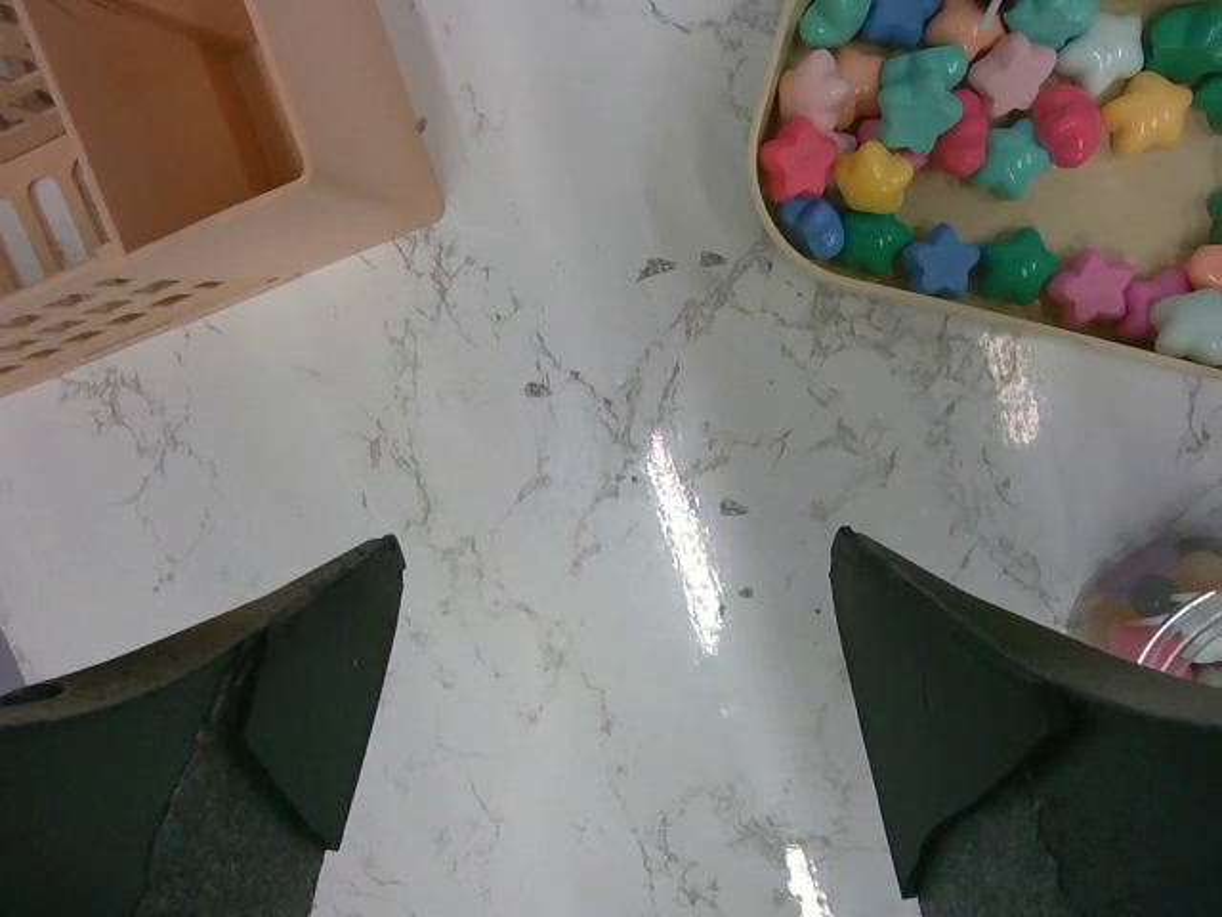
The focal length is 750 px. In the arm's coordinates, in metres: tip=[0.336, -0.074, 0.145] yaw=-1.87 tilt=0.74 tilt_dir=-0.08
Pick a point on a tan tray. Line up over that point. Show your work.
Tan tray: pixel (1135, 209)
Where the gripper would land: (686, 455)
Error right in the picture ≈ 0.141 m
Error up in the picture ≈ 0.083 m
Picture right, in the arm's axes = (cos(yaw), sin(yaw)) = (cos(-1.87), sin(-1.87)) = (-0.295, -0.956)
Picture up, in the arm's axes = (-sin(yaw), cos(yaw)) = (0.956, -0.295)
Move = error right · picture right + error up · picture up = 0.141 · (-0.295, -0.956) + 0.083 · (0.956, -0.295) = (0.038, -0.159) m
Target = tip + move = (0.336, -0.074) + (0.038, -0.159) = (0.374, -0.233) m
Length of the move = √(0.038² + (-0.159)²) = 0.163 m
Lined up before moving (within 0.02 m)? 0.163 ≥ 0.02, so no
